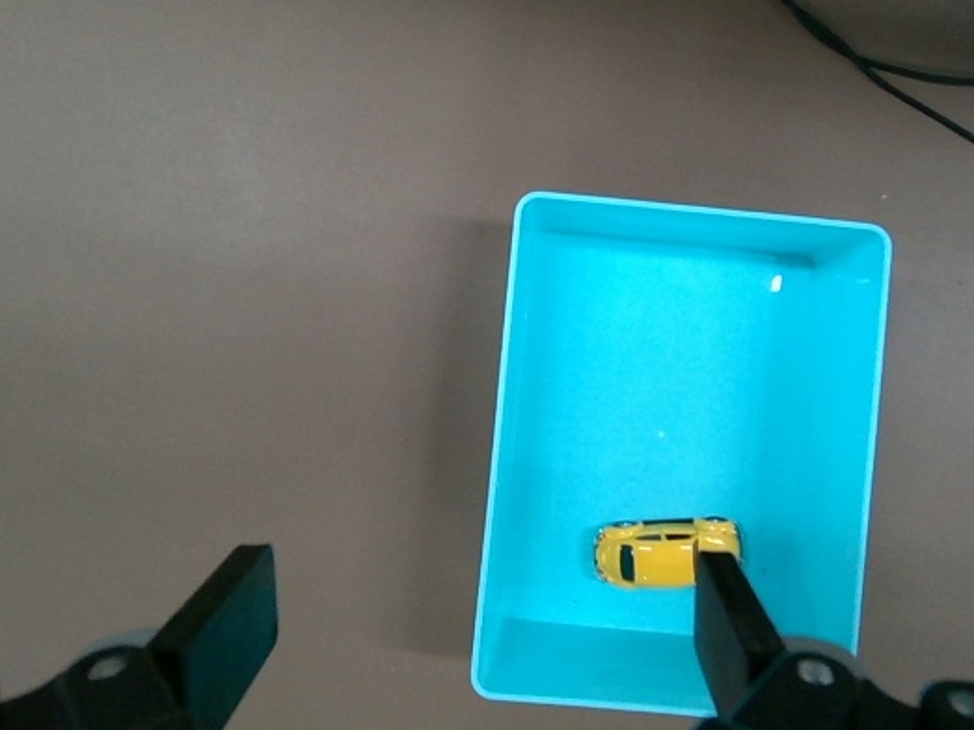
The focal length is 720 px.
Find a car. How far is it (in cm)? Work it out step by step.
Location: (652, 552)
Opposite edges: (594, 557), (741, 548)
Size in pixels = sqrt((741 - 594)^2 + (557 - 548)^2) = 147 px
Real size ≈ 11.1 cm
Depth = focal length * real size / size in pixels = 720 * 11.1 / 147 = 54.4 cm
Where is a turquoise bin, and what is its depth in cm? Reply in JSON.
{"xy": [693, 349], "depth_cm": 55.5}
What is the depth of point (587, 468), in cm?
55.2
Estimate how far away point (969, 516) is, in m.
0.55
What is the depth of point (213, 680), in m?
0.12
